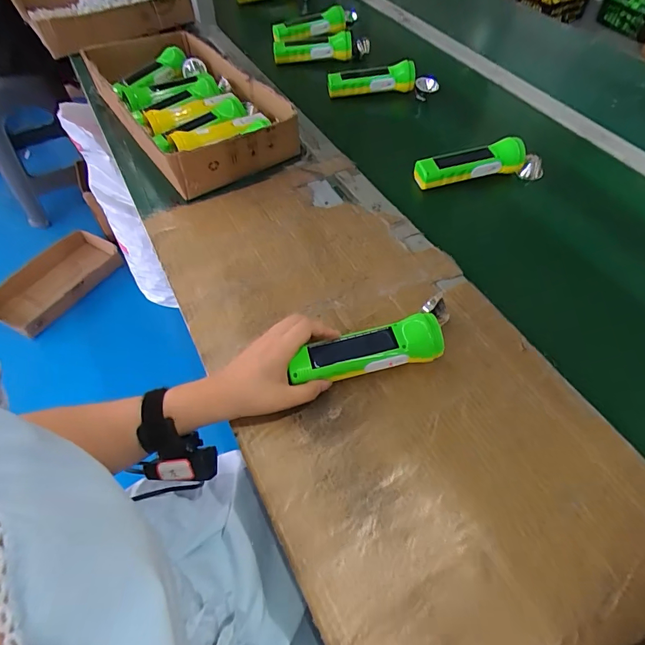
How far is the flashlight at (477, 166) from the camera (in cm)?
65.7
